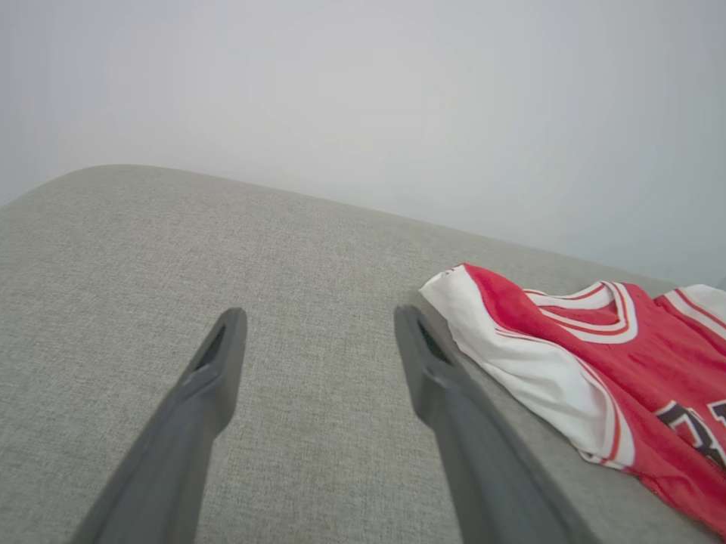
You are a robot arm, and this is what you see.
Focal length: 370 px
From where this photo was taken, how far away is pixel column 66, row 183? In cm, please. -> about 35.3cm
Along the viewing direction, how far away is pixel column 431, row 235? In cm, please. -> about 40.4cm
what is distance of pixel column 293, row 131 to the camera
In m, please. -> about 0.507m
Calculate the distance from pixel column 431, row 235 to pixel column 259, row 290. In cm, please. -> about 20.8cm
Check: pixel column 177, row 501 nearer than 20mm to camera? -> nope
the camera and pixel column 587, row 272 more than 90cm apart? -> nope
